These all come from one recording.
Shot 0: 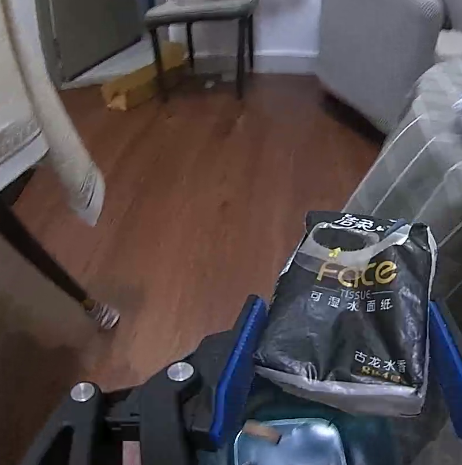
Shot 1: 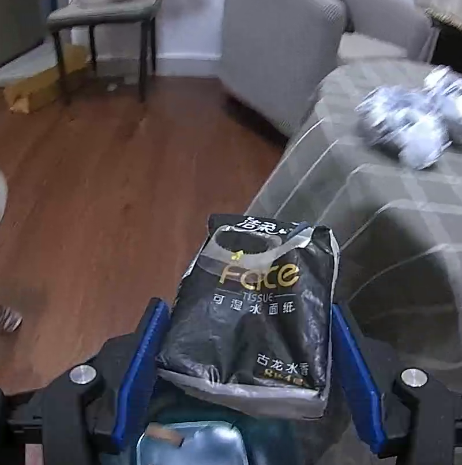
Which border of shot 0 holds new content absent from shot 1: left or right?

Left

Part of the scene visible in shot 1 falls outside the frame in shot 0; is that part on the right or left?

Right

